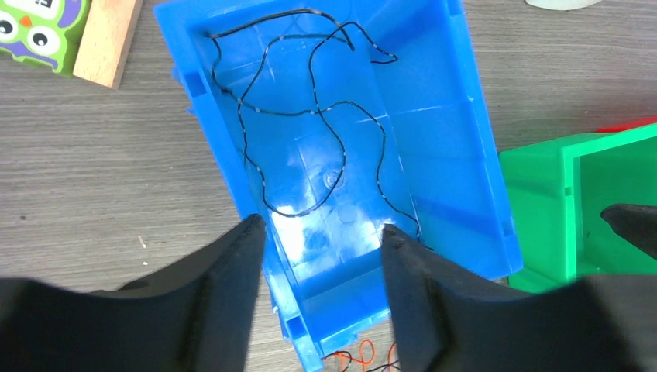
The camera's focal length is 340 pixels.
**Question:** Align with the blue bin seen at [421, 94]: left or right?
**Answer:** Right.

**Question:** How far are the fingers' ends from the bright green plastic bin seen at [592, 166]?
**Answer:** Around 33.3 cm.

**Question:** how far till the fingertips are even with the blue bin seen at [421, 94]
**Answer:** Around 11.5 cm.

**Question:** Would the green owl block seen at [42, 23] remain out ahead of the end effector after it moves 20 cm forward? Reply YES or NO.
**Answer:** NO.

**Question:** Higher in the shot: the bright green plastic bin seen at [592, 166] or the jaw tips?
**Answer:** The bright green plastic bin seen at [592, 166].

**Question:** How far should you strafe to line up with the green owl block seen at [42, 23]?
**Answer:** Left by 17.9 cm.

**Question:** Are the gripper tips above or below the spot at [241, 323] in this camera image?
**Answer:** Above.

